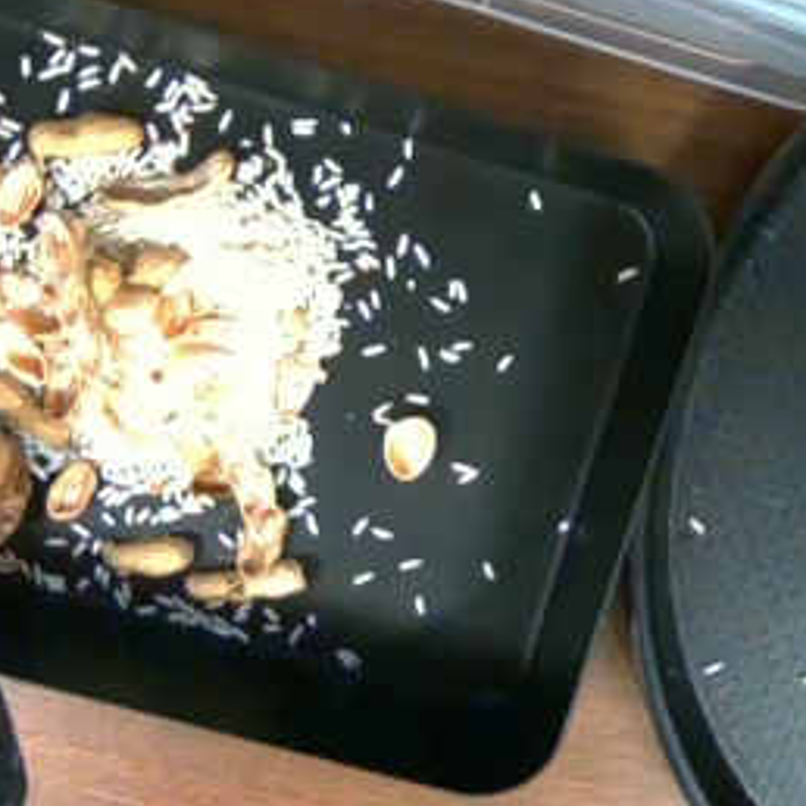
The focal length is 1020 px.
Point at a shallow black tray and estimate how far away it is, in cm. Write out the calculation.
Pixel: (438, 710)
Edge pixels: (61, 685), (229, 41)
Apparent size = sqrt((229 - 61)**2 + (685 - 41)**2) = 666 px
Actual size ~ 19.5 cm
Distance from the camera = focal length * actual size / apparent size = 1020 * 19.5 / 666 = 29.9 cm
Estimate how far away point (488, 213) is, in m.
0.308
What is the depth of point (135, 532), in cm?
31.8
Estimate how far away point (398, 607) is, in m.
0.327
